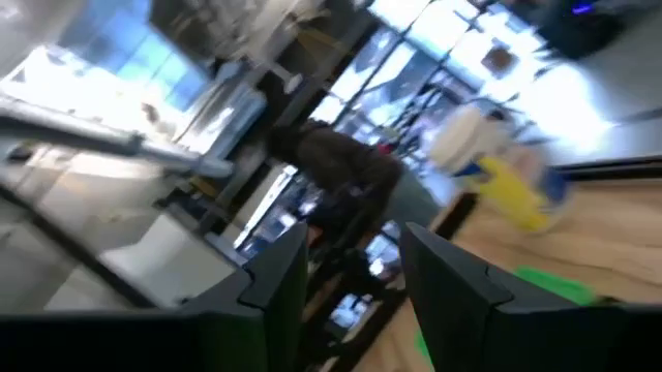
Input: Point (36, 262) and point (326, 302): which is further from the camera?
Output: point (36, 262)
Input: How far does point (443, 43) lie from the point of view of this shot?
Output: roughly 387 cm
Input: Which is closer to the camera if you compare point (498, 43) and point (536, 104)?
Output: point (536, 104)
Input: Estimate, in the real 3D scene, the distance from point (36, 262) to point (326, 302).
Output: roughly 305 cm
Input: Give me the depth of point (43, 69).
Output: roughly 242 cm
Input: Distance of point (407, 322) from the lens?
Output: roughly 70 cm
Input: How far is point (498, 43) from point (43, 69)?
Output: roughly 424 cm
